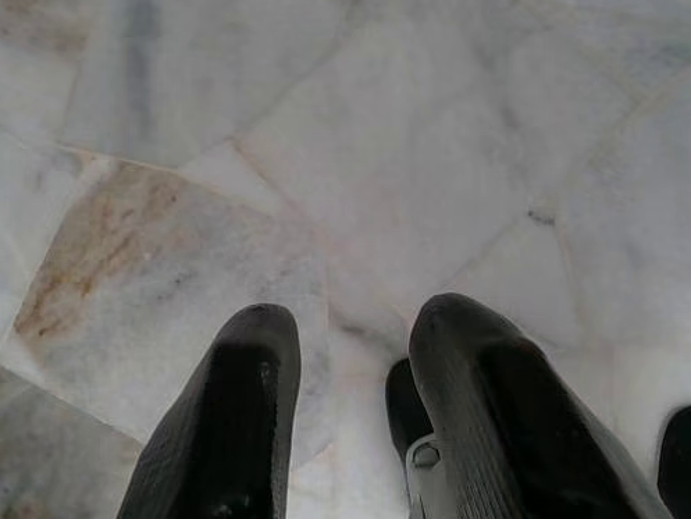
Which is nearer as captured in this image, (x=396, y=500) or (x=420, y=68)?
(x=396, y=500)

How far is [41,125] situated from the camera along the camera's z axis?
2.491ft

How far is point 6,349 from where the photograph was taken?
0.708m

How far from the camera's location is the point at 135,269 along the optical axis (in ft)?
2.338

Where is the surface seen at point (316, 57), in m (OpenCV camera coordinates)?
(-0.038, -0.259, 0.742)

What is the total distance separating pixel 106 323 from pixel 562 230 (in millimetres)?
574

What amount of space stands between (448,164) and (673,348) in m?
0.335

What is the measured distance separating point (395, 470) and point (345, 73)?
19.49 inches

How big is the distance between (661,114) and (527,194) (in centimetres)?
18.7

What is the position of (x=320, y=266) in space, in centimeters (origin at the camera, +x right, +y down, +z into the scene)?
(-3.1, 1.0, 69.7)

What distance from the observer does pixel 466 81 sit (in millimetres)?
726

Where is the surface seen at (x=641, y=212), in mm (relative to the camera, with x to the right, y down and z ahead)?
(349, -55, 689)

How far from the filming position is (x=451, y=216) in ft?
2.291

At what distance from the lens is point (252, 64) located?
74.6cm

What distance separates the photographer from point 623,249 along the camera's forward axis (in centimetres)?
68.2

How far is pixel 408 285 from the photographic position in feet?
2.255

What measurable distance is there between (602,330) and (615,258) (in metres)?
0.087

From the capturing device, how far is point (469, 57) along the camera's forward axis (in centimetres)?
73.1

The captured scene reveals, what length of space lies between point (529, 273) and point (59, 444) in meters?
0.616
